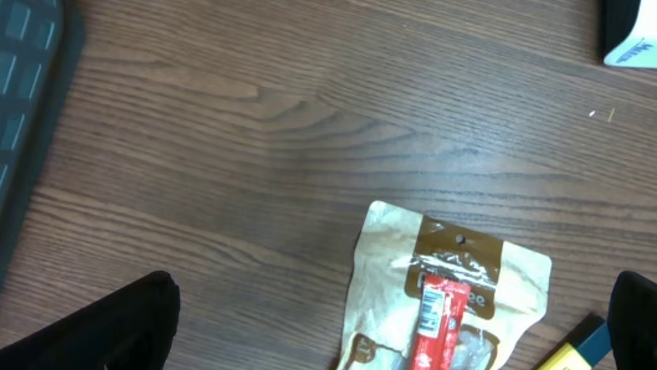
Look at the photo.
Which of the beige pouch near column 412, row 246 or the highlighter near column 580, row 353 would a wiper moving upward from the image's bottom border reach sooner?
the highlighter

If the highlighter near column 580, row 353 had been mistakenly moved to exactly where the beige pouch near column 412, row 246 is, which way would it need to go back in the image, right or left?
right

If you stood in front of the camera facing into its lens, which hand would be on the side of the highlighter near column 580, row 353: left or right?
left

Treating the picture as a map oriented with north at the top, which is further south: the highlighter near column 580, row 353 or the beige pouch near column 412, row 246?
the highlighter

